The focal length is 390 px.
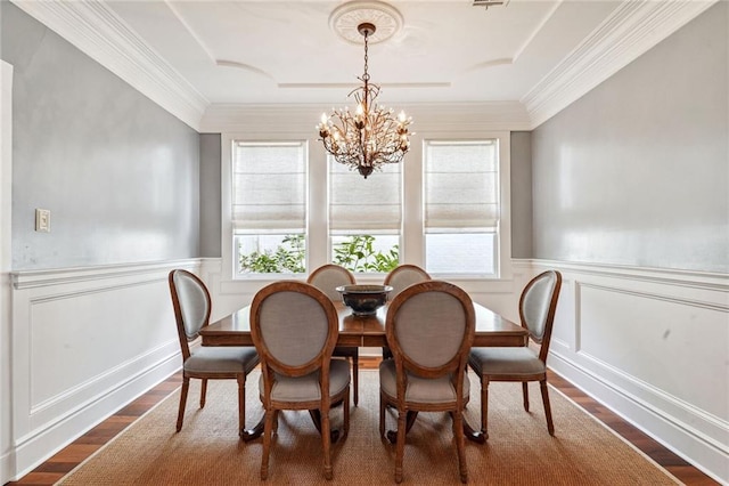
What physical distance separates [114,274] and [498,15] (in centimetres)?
306

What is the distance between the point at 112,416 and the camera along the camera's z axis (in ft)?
8.57

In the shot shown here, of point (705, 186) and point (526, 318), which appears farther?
point (526, 318)

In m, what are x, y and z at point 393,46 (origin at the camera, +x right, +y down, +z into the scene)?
(0.21, -1.42, 2.80)

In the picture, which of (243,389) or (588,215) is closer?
(243,389)

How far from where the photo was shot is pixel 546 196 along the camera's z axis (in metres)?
3.79

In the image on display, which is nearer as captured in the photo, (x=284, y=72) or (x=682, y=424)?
(x=682, y=424)

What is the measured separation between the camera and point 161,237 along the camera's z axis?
3.36m

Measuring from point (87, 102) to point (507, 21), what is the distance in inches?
108

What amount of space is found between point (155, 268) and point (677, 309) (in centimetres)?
363

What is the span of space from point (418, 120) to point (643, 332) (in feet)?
8.93

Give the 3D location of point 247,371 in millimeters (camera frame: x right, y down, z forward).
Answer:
(-705, 774, 2344)

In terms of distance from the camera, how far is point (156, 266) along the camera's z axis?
10.5ft

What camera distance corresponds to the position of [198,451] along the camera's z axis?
86.0 inches

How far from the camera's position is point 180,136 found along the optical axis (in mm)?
3711

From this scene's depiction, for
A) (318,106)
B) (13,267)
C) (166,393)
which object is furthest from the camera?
(318,106)

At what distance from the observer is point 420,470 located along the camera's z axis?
199cm

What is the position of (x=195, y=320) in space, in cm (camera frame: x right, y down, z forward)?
(-112, 51, 257)

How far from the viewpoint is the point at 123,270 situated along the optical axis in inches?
109

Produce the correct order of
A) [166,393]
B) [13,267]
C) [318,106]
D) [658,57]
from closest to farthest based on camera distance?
[13,267], [658,57], [166,393], [318,106]

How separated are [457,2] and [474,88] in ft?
4.48

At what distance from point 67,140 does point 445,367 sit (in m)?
2.49

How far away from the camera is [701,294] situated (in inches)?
79.7
